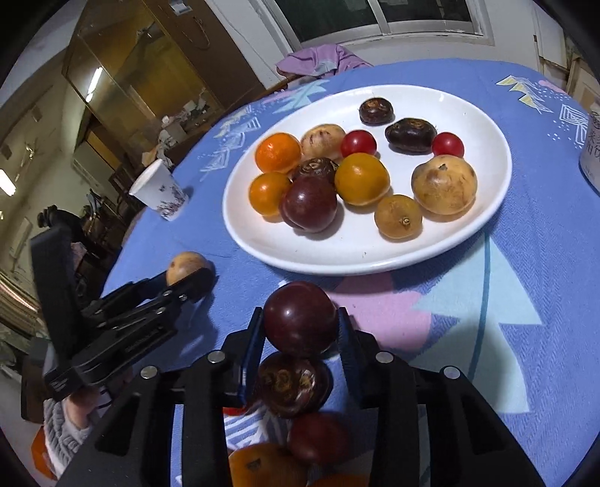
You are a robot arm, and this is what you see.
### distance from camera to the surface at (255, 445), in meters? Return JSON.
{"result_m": 0.092}

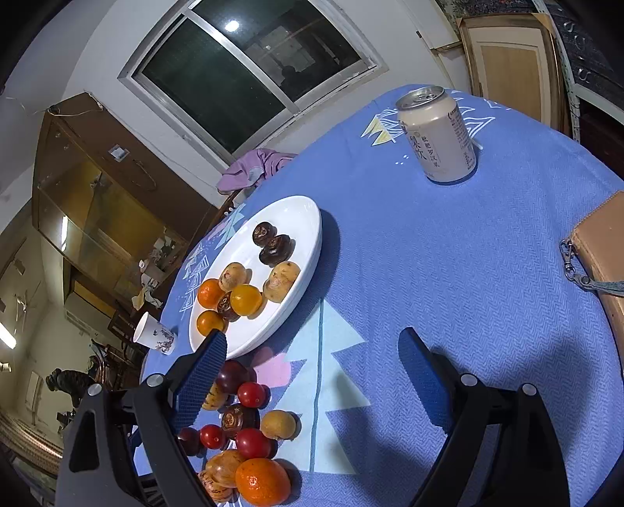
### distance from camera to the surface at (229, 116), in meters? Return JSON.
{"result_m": 1.233}

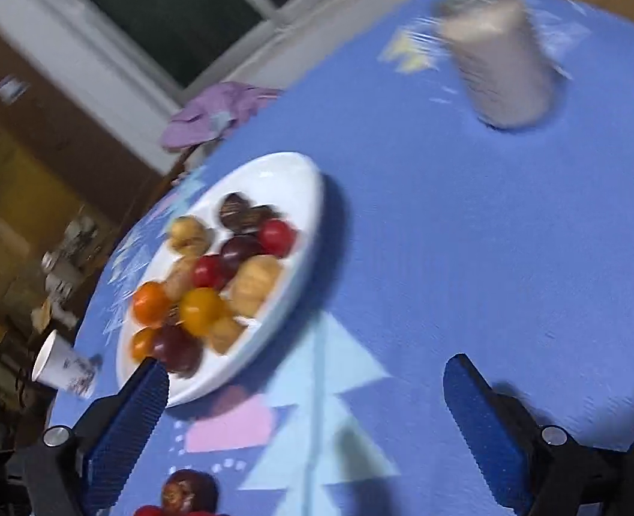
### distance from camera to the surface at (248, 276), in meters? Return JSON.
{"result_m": 0.235}

